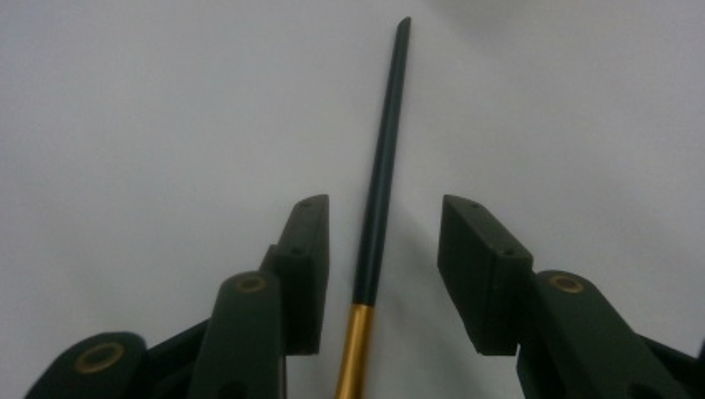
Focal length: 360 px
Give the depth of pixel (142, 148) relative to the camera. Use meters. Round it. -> 0.13 meters.
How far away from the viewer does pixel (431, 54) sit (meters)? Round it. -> 0.14 meters.
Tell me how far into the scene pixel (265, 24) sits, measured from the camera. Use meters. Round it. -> 0.15 meters.
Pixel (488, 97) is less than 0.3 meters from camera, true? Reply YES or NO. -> YES.
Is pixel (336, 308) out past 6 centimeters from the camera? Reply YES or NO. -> YES.
